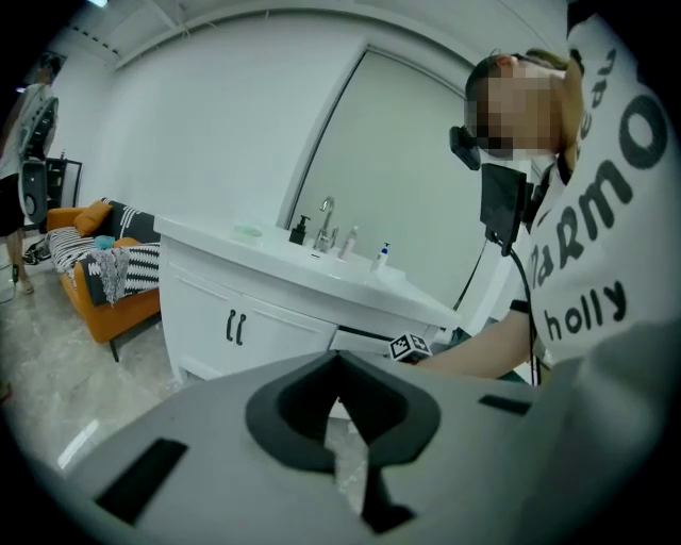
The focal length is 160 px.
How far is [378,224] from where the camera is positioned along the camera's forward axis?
1.033m

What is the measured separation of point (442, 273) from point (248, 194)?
145.1 cm

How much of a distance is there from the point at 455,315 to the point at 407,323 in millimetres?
169

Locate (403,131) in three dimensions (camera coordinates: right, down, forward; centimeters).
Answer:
(45.3, -99.2, 86.2)

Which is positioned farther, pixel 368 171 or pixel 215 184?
pixel 368 171

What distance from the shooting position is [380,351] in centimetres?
48.0

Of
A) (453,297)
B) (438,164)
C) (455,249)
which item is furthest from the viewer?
(453,297)

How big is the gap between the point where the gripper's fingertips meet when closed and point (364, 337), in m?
0.389

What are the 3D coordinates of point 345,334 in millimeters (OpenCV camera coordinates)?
(18, 185, 458)

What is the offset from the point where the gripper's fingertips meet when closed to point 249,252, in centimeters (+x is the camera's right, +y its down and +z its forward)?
(-22.3, -10.1, 24.4)

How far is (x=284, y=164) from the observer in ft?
2.394

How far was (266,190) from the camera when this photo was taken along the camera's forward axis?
758 mm

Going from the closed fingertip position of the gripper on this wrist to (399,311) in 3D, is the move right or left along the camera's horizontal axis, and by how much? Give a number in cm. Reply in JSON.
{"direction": "right", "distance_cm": 15.6}

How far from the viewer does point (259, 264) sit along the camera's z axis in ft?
1.188

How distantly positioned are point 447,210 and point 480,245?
48.2 cm

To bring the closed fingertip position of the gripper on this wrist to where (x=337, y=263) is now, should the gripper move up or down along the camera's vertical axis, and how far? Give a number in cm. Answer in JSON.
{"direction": "up", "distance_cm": 9.4}

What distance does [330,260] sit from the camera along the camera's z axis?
72.4cm

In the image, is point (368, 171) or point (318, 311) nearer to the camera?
point (318, 311)

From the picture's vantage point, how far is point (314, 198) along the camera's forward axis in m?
0.960

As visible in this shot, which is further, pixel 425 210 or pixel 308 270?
pixel 425 210

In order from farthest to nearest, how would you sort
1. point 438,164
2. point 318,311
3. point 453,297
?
point 453,297 > point 438,164 > point 318,311

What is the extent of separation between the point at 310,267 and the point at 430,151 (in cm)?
125.4

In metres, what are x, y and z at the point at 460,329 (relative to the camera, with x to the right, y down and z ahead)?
(0.697, 0.328, 0.767)

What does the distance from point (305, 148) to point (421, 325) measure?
1014 mm

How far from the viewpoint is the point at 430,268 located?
45.20 inches

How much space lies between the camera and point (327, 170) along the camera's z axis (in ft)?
3.015
